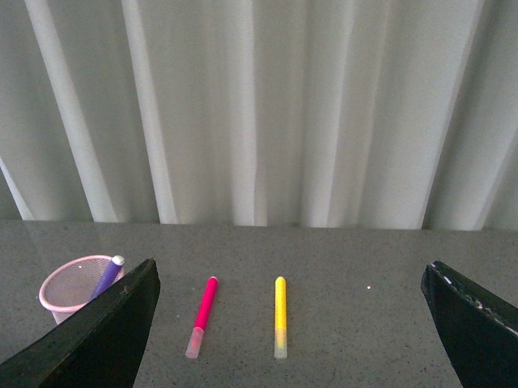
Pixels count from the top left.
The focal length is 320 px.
**To switch this shot from landscape to portrait, suppose you rotate it a quarter turn to the left, counterclockwise. Would the purple pen at <114, 267> then sit below or above the pink pen at <193, 347>?
a. above
b. below**
b

**To slide the purple pen at <114, 267> to the nearest side edge of the photo, which way should it move, right or left?
a. left
b. right**
a

